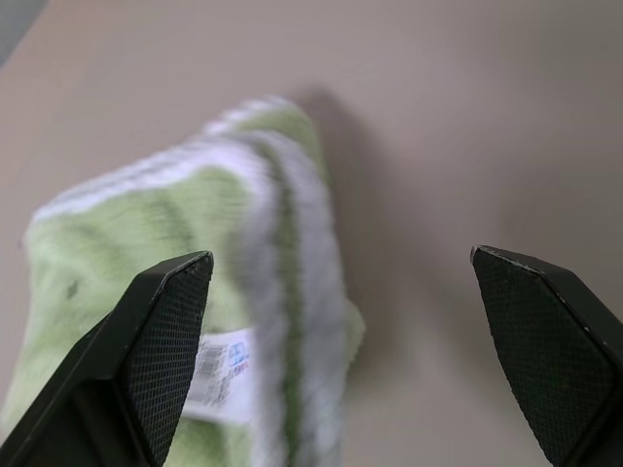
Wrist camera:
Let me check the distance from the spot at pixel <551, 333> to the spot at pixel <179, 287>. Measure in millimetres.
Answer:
About 71 millimetres apart.
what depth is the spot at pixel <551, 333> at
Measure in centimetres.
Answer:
6.9 centimetres from the camera.
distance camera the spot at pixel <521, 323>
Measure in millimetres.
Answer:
Somewhere near 79 millimetres.
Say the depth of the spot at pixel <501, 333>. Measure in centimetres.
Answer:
Around 8.7 centimetres.
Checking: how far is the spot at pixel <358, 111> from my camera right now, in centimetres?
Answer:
15.4 centimetres.
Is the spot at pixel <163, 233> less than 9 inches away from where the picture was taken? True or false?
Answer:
true
